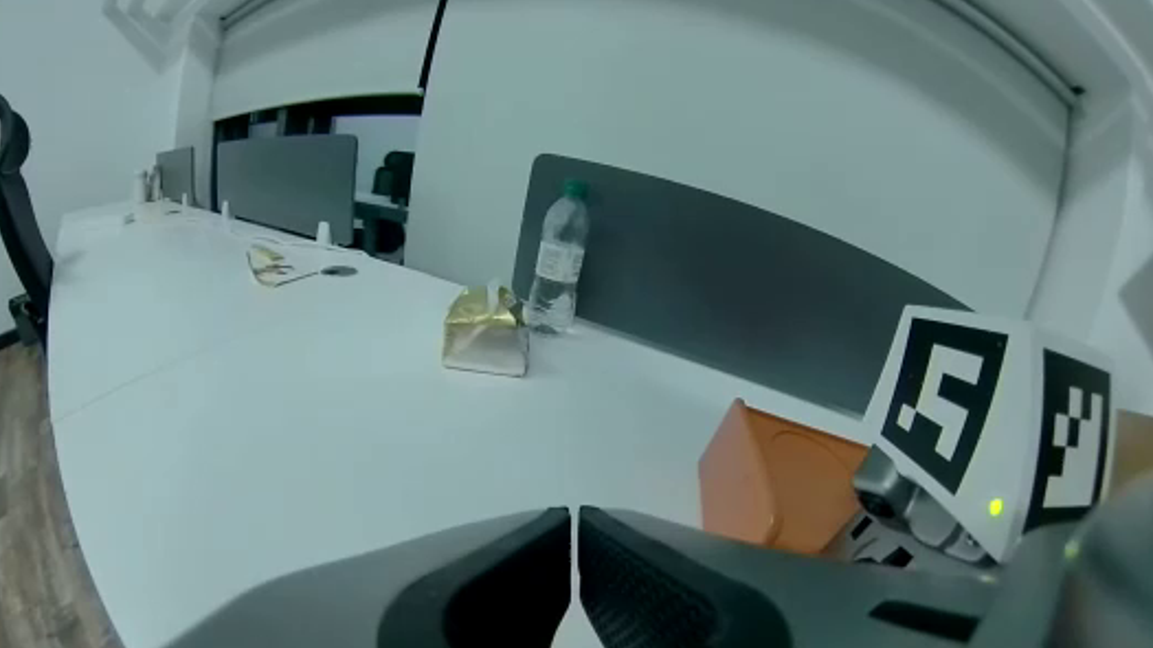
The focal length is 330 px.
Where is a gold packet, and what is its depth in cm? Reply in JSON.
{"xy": [488, 332], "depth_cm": 34.4}
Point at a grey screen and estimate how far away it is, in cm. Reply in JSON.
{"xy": [785, 293], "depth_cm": 42.9}
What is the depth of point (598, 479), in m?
0.260
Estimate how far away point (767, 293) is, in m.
0.437
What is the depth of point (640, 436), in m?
0.323
